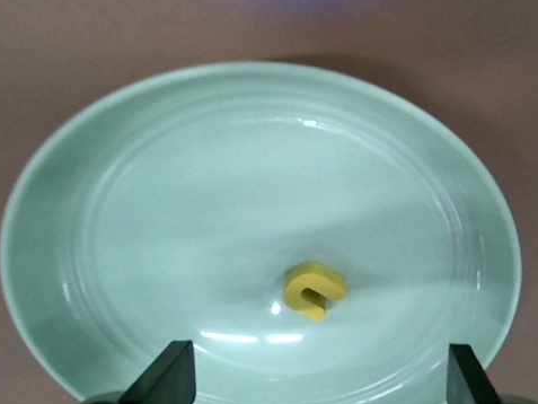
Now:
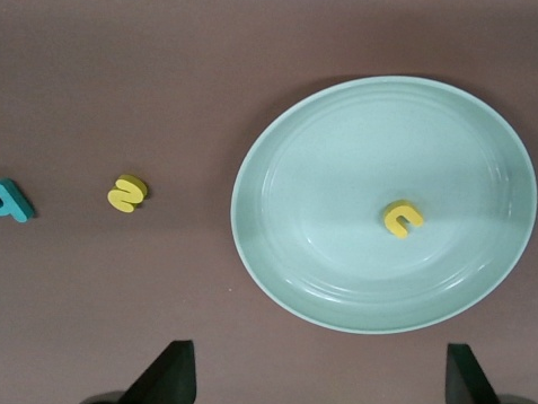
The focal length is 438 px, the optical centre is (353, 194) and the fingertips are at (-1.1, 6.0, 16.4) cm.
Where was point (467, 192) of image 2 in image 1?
[409, 240]
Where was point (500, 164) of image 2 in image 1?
[453, 196]
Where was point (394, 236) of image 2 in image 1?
[303, 317]
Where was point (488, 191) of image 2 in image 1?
[443, 236]
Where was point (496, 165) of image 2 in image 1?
[447, 196]
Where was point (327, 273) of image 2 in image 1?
[206, 375]
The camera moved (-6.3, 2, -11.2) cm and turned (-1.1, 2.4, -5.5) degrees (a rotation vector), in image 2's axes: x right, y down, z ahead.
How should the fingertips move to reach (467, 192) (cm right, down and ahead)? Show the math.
In image 1: (409, 240)
Lens distortion: small
Corrected for the turn = (409, 240) rotated by (1.1, -2.4, 5.5) degrees = (386, 236)
Parallax in x = 386 − 467 = -81 px
Pixels from centre = 386 − 353 = 33 px
Depth = (focal length × move right − pixels from centre × move ahead) ÷ parallax = (438 × (-6.3) − 33 × (-11.2)) ÷ (-81) = (-2759.4 − (-369.6)) ÷ (-81) = -2389.8 ÷ (-81) = 29.5 cm
Right of the camera = (x − centre x) × depth ÷ focal length = (467 − 353) × 29.5 ÷ 438 = 7.7 cm
Down from the camera = (y − centre y) × depth ÷ focal length = (192 − 194) × 29.5 ÷ 438 = -0.1 cm
From the fingertips = (right, down, depth) − fingertips = (7.7, -0.1, 29.5) − (-1.1, 6.0, 16.4) = (8.8, -6.1, 13.1) cm
Between the fingers? no
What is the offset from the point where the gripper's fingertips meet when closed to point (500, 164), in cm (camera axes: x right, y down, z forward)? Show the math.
In image 1: (453, 196)
Lens distortion: small
Corrected for the turn = (453, 196) rotated by (1.1, -2.4, 5.5) degrees = (434, 196)
Parallax in x = 434 − 500 = -66 px
Pixels from centre = 434 − 353 = 81 px
Depth = (focal length × move right − pixels from centre × move ahead) ÷ parallax = (438 × (-6.3) − 81 × (-11.2)) ÷ (-66) = (-2759.4 − (-907.2)) ÷ (-66) = -1852.2 ÷ (-66) = 28.1 cm
Right of the camera = (x − centre x) × depth ÷ focal length = (500 − 353) × 28.1 ÷ 438 = 9.4 cm
Down from the camera = (y − centre y) × depth ÷ focal length = (164 − 194) × 28.1 ÷ 438 = -1.9 cm
From the fingertips = (right, down, depth) − fingertips = (9.4, -1.9, 28.1) − (-1.1, 6.0, 16.4) = (10.5, -7.9, 11.7) cm
Between the fingers? no
